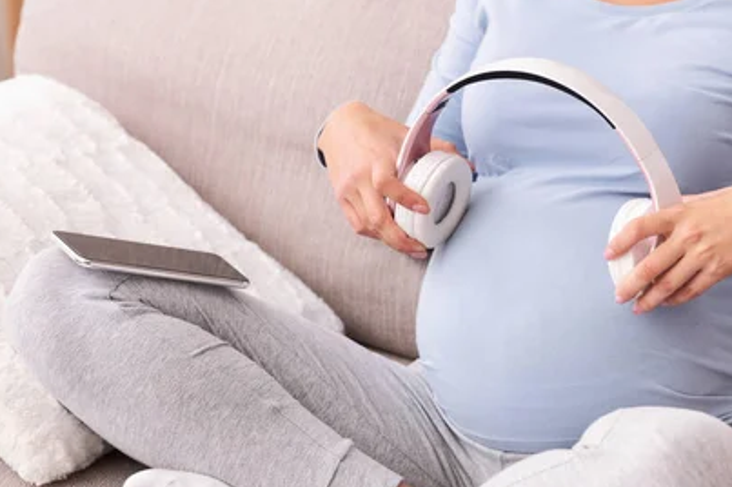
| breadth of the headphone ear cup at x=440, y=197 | 0.07m. |
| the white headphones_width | 0.18m. |
